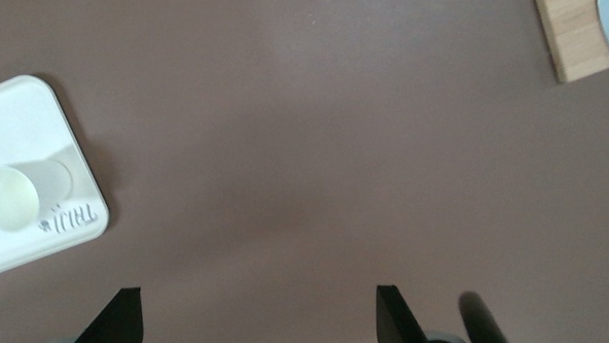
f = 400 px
the cup seen at [11, 195] lateral offset from jaws = left by 29.8 cm
estimated depth of the cup seen at [11, 195] = 44.8 cm
